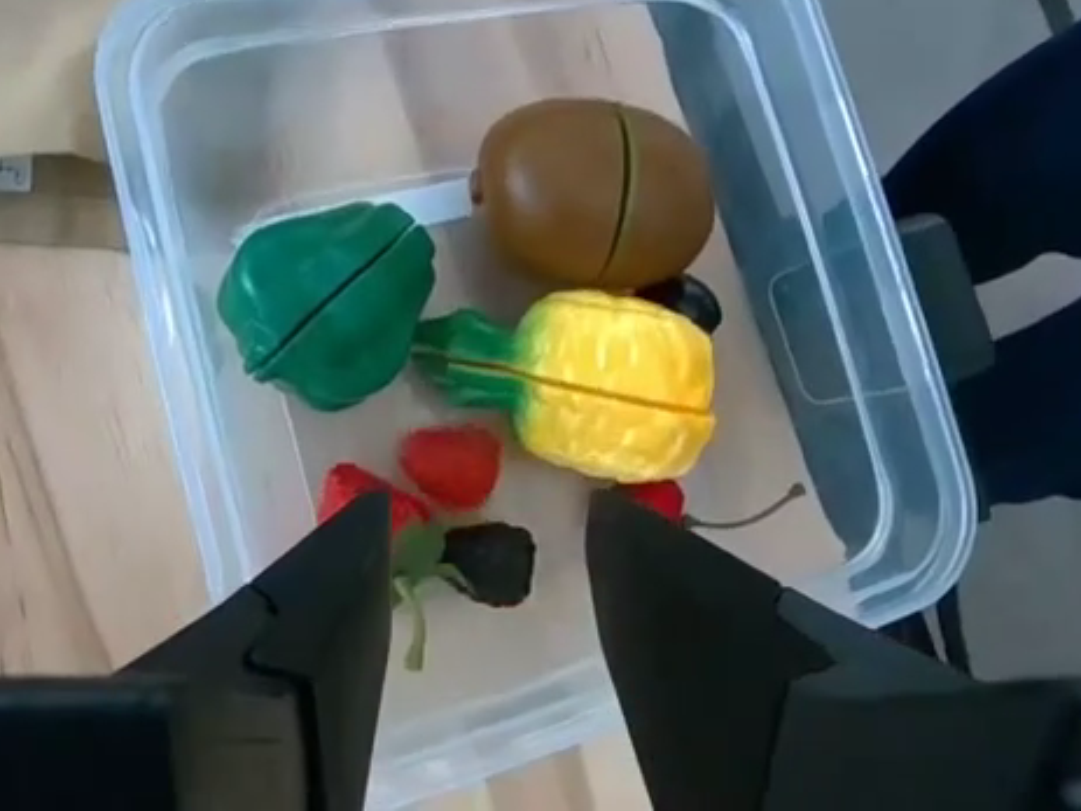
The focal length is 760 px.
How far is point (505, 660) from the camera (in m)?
0.216
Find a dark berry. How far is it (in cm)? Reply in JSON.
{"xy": [496, 562], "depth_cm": 20.0}
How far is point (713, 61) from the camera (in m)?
0.213
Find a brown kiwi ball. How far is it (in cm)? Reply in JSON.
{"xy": [591, 192], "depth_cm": 19.3}
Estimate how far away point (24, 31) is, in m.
0.205
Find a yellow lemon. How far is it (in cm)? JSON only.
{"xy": [619, 389], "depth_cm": 18.5}
